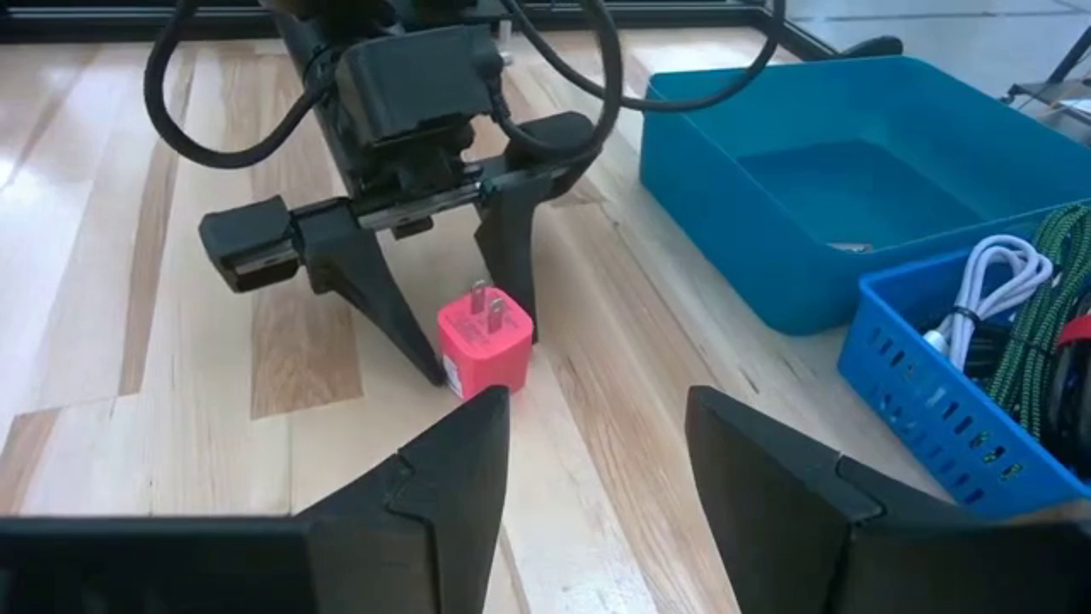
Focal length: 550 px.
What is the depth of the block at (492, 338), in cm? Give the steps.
Real size ≈ 4.0 cm
Edges: (440, 348), (532, 332)
Size in the image = √((532 − 440)² + (348 − 332)²) = 93 px
Depth = focal length × real size ÷ size in the image = 550 × 4.0 ÷ 93 = 23.7 cm
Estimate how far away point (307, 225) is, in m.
0.226
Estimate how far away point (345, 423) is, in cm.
23.8
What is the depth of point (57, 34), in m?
0.443
